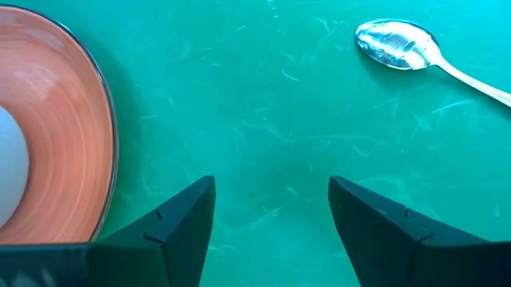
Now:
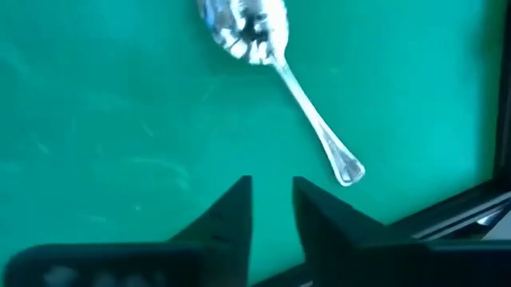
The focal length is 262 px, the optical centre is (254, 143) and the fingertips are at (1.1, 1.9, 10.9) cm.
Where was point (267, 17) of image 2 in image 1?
[415, 43]
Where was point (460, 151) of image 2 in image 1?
out of view
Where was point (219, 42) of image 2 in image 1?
[384, 63]
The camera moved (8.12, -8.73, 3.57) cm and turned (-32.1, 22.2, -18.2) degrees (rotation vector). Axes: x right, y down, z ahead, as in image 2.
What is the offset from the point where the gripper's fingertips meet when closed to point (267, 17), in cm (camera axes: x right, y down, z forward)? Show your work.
Same point in image 1: (415, 43)
Lens distortion: small
Without the rotation = (415, 43) rotated by (32.1, -22.2, 18.2) degrees = (381, -85)
Parallax in x = 381 − 267 = 114 px
Pixels from centre = 381 − 254 = 127 px
Depth = (focal length × move right − pixels from centre × move ahead) ÷ parallax = (262 × 8.12 − 127 × 3.57) ÷ 114 = (2127.44 − 453.39) ÷ 114 = 1674.05 ÷ 114 = 14.7 cm
Right of the camera = (x − centre x) × depth ÷ focal length = (267 − 254) × 14.7 ÷ 262 = 0.7 cm
Down from the camera = (y − centre y) × depth ÷ focal length = (17 − 143) × 14.7 ÷ 262 = -7.1 cm
From the fingertips = (right, down, depth) − fingertips = (0.7, -7.1, 14.7) − (1.1, 1.9, 10.9) = (-0.4, -9.0, 3.8) cm
Between the fingers? no
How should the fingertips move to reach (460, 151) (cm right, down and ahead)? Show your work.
Same point in image 1: out of view, so can't triangulate
Depth by eye ≈ 21.6 cm
Right of the camera ≈ 17.2 cm
Down from the camera ≈ 0.6 cm
From the fingertips = (right, down, depth) − fingertips = (17.2, 0.6, 21.6) − (1.1, 1.9, 10.9) = (16.1, -1.3, 10.7) cm
Between the fingers? no
